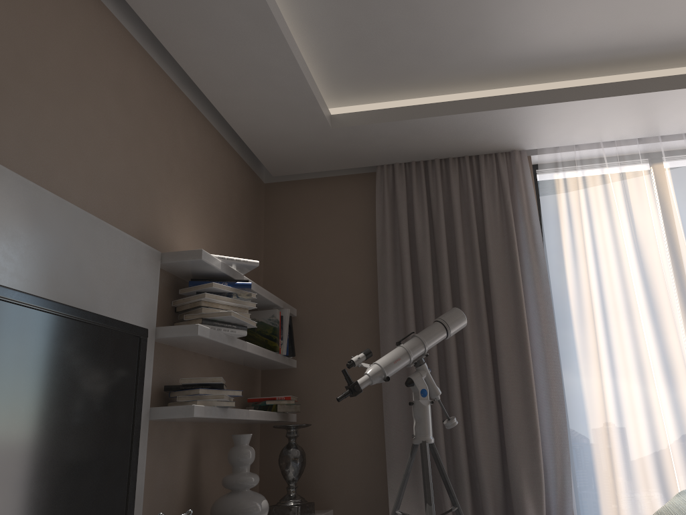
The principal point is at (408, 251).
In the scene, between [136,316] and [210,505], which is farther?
[210,505]

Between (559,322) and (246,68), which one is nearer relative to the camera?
(246,68)

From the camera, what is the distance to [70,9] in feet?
7.09

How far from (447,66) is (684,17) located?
1.20 m

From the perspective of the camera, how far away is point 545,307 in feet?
11.5

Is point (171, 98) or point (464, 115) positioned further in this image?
point (464, 115)

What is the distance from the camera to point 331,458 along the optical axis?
351 cm

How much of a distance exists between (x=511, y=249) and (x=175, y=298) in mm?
1926

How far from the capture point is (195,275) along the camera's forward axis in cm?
276

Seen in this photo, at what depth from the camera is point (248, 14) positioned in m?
2.48

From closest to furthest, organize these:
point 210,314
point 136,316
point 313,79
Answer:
point 136,316 → point 210,314 → point 313,79

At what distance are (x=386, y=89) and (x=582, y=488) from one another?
2492mm

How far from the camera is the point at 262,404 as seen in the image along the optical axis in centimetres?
333

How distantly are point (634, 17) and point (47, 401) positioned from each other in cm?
293

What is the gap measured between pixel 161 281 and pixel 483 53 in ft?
6.47

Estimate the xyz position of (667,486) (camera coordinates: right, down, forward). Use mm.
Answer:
(1390, 1257, 3158)

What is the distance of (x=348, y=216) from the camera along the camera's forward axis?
3.95 meters

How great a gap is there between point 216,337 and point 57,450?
3.21 ft

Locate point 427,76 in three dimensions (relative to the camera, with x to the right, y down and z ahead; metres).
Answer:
(0.11, -0.98, 3.30)

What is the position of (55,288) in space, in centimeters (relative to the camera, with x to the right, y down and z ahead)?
(-113, 12, 190)

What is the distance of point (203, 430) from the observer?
9.49 feet

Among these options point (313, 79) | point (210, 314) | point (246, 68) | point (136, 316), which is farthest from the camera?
point (313, 79)

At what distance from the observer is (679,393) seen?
3.28 meters
